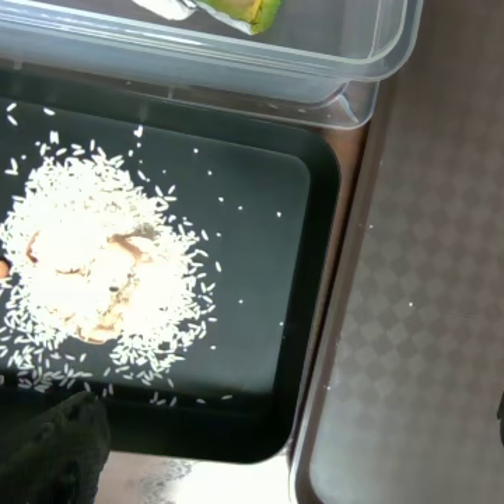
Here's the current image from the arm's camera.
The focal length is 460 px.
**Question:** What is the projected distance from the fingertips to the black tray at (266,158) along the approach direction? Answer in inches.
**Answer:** 7.9

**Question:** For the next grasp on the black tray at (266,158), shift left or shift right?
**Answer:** left

